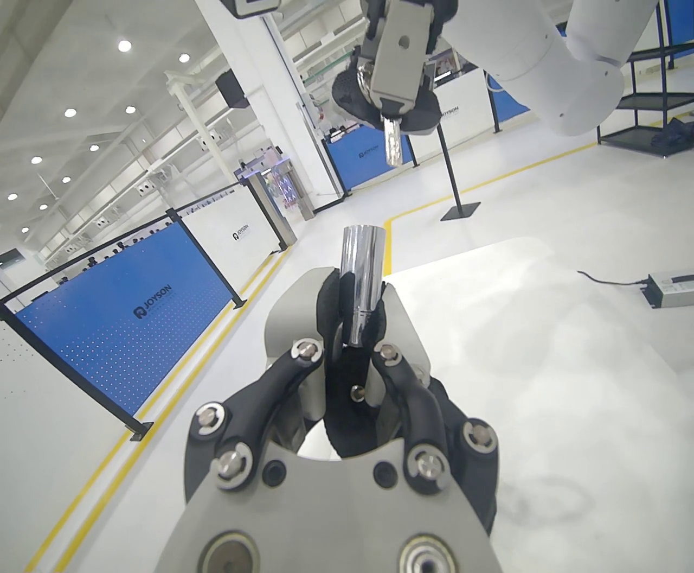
Query: Depth reading at the surface at <81, 188>?
Result: The camera is 5.589 m from the surface at <81, 188>.
Query: 0.2 m — is the surface at <495, 336> closer than that to the camera? True or false?
Result: False
Query: The surface at <595, 188>: less than 0.8 m from camera? True or false?
Result: False
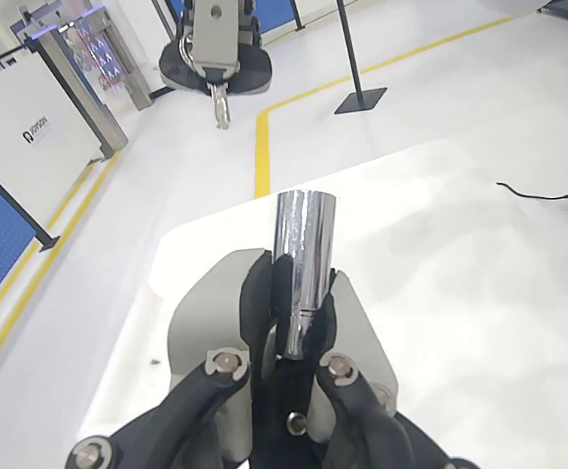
Query: Depth reading at the surface at <456, 38>?
Result: The camera is 2.809 m from the surface at <456, 38>.
Query: 2 m — is the surface at <396, 71> closer than that to the camera? True or false?
Result: False
Query: The surface at <220, 382>: less than 0.1 m from camera? True or false?
Result: True
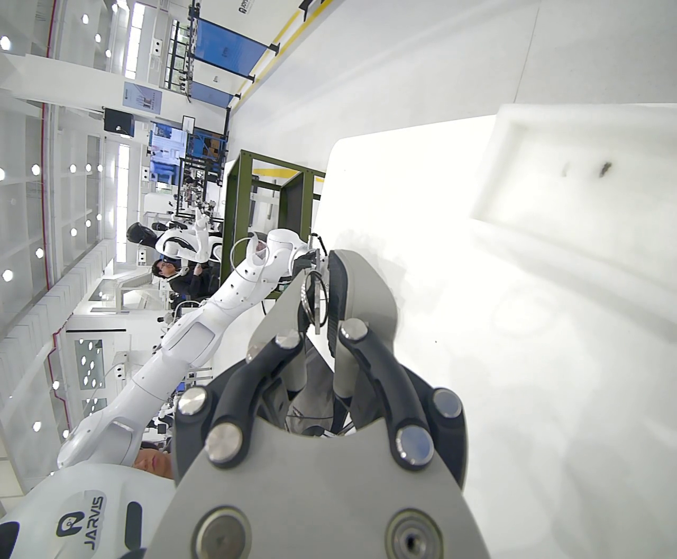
Query: Depth reading at the surface at <272, 130>?
Result: The camera is 3.343 m from the surface at <272, 130>.
Query: 7.6 m — is the surface at <89, 59> closer than that to the camera? True or false?
Result: True
Query: The surface at <199, 414>: less than 0.037 m from camera? True or false?
Result: False
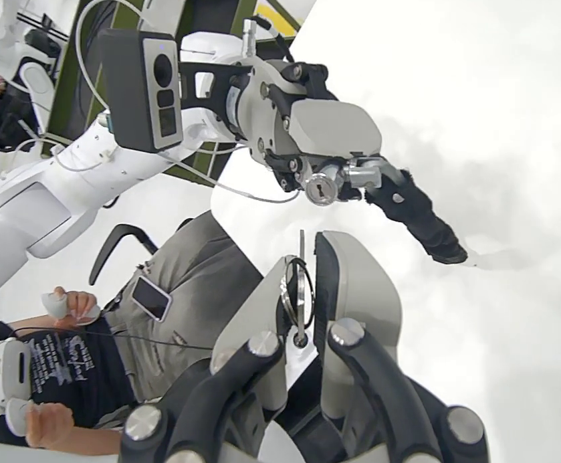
Query: Depth reading at the surface at <152, 205>?
Result: The camera is 2.120 m from the surface at <152, 205>.
Query: 0.54 m — is the surface at <93, 111> closer than that to the camera? True or false?
Result: False
Query: The surface at <364, 69>: less than 0.82 m from camera? True or false?
Result: True
